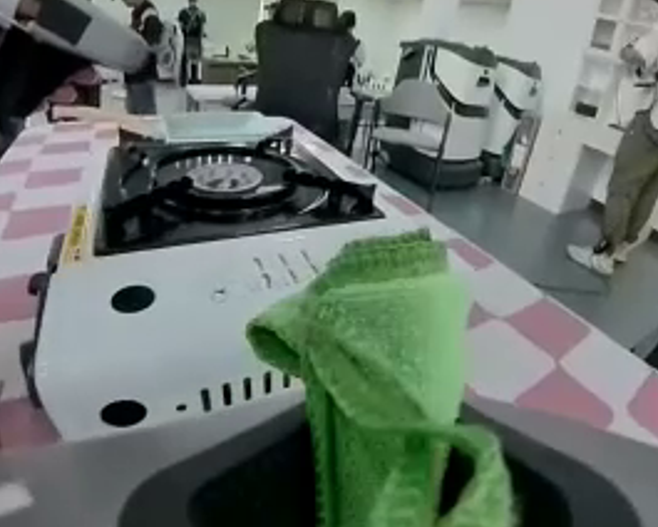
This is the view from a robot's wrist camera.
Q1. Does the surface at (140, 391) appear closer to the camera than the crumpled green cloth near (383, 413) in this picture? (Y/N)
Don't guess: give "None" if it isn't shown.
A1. N

